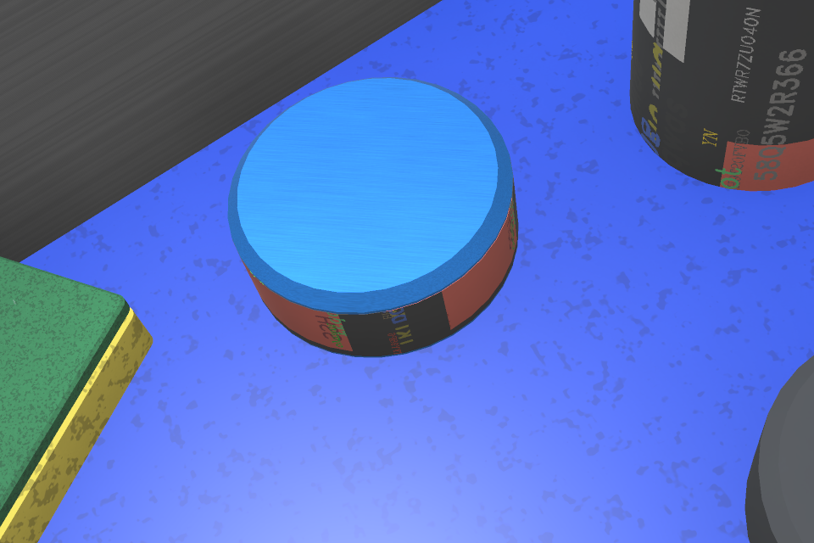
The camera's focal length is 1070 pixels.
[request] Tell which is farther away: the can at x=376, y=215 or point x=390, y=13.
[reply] Point x=390, y=13.
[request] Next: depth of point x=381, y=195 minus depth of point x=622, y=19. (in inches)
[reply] -2.7 inches.
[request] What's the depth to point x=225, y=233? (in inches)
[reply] 13.9 inches.
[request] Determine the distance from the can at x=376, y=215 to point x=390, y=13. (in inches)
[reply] 4.3 inches.
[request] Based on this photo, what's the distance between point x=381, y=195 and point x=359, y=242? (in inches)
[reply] 0.7 inches.
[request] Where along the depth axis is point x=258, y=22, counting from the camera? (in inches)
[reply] 13.8 inches.
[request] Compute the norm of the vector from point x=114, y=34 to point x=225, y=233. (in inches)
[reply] 2.8 inches.
